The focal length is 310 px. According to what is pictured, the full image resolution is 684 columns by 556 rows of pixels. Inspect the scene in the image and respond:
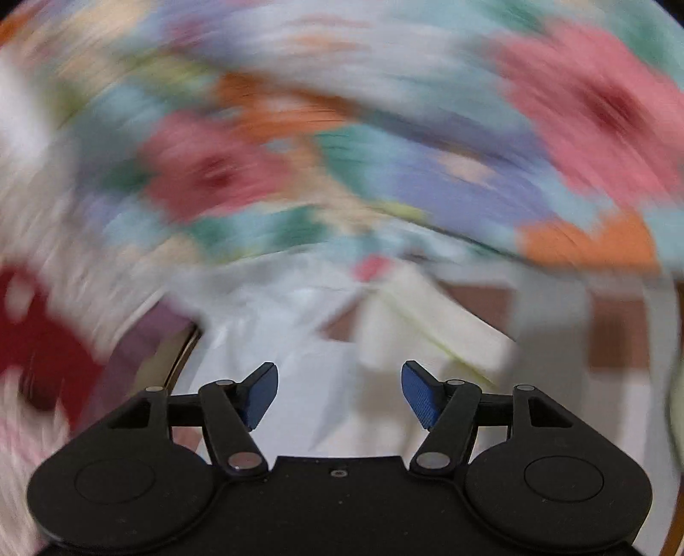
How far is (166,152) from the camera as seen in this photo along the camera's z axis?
24.9cm

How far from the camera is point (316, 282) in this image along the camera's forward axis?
292 mm

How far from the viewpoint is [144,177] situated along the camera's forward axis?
25.6 centimetres

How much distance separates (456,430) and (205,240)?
0.934 ft

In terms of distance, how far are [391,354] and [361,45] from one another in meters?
0.228

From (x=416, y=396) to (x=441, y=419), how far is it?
0.125ft

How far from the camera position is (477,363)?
0.661 ft

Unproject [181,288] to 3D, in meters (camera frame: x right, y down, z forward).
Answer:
(-0.170, -0.009, 0.317)

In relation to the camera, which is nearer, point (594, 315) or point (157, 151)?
point (594, 315)

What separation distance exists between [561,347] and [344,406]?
0.535ft

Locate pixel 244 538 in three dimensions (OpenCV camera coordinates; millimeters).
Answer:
(-14, 36, 36)

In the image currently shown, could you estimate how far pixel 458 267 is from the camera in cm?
25.1

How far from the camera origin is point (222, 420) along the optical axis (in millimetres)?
72

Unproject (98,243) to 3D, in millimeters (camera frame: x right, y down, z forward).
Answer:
(-262, -57, 274)

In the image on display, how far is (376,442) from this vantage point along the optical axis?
0.203 metres

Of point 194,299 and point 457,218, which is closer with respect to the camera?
point 457,218

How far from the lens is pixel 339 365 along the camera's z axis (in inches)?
10.01

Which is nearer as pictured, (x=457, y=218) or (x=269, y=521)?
(x=269, y=521)

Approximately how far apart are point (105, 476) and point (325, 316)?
9.76 inches

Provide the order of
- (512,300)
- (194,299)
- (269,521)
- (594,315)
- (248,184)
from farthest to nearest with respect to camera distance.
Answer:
(194,299)
(248,184)
(512,300)
(594,315)
(269,521)

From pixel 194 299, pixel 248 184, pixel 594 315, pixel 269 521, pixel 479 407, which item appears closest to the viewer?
pixel 269 521

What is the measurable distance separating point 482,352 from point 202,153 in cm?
28.6

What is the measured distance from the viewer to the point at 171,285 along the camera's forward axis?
0.315m
